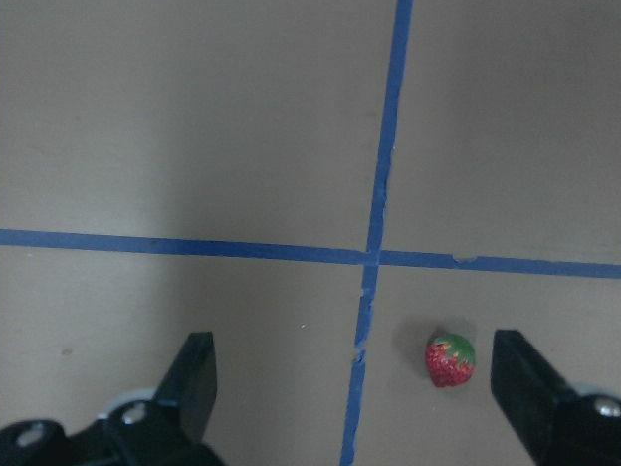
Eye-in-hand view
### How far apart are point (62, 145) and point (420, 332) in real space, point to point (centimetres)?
26.7 cm or so.

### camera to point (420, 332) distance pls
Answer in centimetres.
Approximately 33.0 cm.

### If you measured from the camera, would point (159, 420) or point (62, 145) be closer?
Point (159, 420) is closest.

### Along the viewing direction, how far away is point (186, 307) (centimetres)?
I'd say 31.7 cm.

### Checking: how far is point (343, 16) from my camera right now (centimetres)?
Around 28.7 cm.

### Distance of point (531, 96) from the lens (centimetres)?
About 30.7 cm from the camera.

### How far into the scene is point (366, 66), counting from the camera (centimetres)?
The depth is 29.3 cm.

